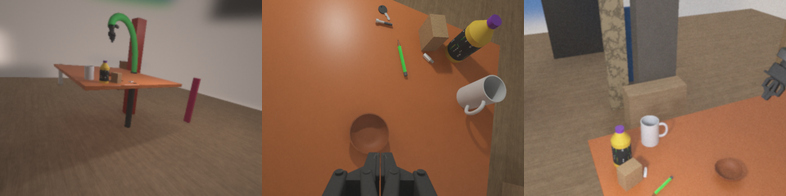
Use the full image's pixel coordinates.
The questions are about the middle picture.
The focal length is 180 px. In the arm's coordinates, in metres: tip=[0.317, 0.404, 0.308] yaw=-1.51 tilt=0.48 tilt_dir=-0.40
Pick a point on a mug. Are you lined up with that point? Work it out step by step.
Mug: at (478, 94)
Going straight down, the gripper lands at: (351, 148)
Offset right in the image ~ 0.312 m
Offset up in the image ~ 0.136 m
Image right, in the arm's axes = (cos(yaw), sin(yaw)) = (cos(-1.51), sin(-1.51)) = (0.061, -0.998)
Image up, in the arm's axes = (-sin(yaw), cos(yaw)) = (0.998, 0.061)
Move = offset right * image right + offset up * image up = 0.312 * (0.061, -0.998) + 0.136 * (0.998, 0.061) = (0.155, -0.303) m
Goal = tip + move = (0.317, 0.404) + (0.155, -0.303) = (0.472, 0.101) m
Length of the move = sqrt(0.155**2 + (-0.303)**2) = 0.340 m
Lined up (within 0.02 m)? 0.340 >= 0.02, so no
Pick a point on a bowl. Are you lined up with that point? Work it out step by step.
Bowl: at (369, 133)
Going straight down, the gripper lands at: (351, 148)
Offset right in the image ~ 0.043 m
Offset up in the image ~ 0.037 m
Image right, in the arm's axes = (cos(yaw), sin(yaw)) = (cos(-1.51), sin(-1.51)) = (0.061, -0.998)
Image up, in the arm's axes = (-sin(yaw), cos(yaw)) = (0.998, 0.061)
Move = offset right * image right + offset up * image up = 0.043 * (0.061, -0.998) + 0.037 * (0.998, 0.061) = (0.040, -0.041) m
Goal = tip + move = (0.317, 0.404) + (0.040, -0.041) = (0.357, 0.363) m
Length of the move = sqrt(0.040**2 + (-0.041)**2) = 0.057 m
Lined up (within 0.02 m)? 0.057 >= 0.02, so no
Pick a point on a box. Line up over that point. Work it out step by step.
Box: at (433, 32)
Going straight down, the gripper lands at: (351, 148)
Offset right in the image ~ 0.198 m
Offset up in the image ~ 0.300 m
Image right, in the arm's axes = (cos(yaw), sin(yaw)) = (cos(-1.51), sin(-1.51)) = (0.061, -0.998)
Image up, in the arm's axes = (-sin(yaw), cos(yaw)) = (0.998, 0.061)
Move = offset right * image right + offset up * image up = 0.198 * (0.061, -0.998) + 0.300 * (0.998, 0.061) = (0.311, -0.179) m
Goal = tip + move = (0.317, 0.404) + (0.311, -0.179) = (0.628, 0.225) m
Length of the move = sqrt(0.311**2 + (-0.179)**2) = 0.359 m
Already lined up (within 0.02 m)? 0.359 >= 0.02, so no
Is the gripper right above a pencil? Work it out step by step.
Pencil: at (402, 59)
Going straight down, the gripper lands at: (351, 148)
Offset right in the image ~ 0.134 m
Offset up in the image ~ 0.247 m
Image right, in the arm's axes = (cos(yaw), sin(yaw)) = (cos(-1.51), sin(-1.51)) = (0.061, -0.998)
Image up, in the arm's axes = (-sin(yaw), cos(yaw)) = (0.998, 0.061)
Move = offset right * image right + offset up * image up = 0.134 * (0.061, -0.998) + 0.247 * (0.998, 0.061) = (0.255, -0.119) m
Goal = tip + move = (0.317, 0.404) + (0.255, -0.119) = (0.572, 0.285) m
Length of the move = sqrt(0.255**2 + (-0.119)**2) = 0.281 m
Lined up (within 0.02 m)? 0.281 >= 0.02, so no
